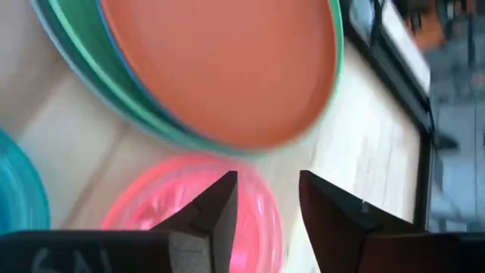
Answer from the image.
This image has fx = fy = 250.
How far from the tips of my gripper is the pink plate at 168,199? Roughly is fine. -> 9 cm
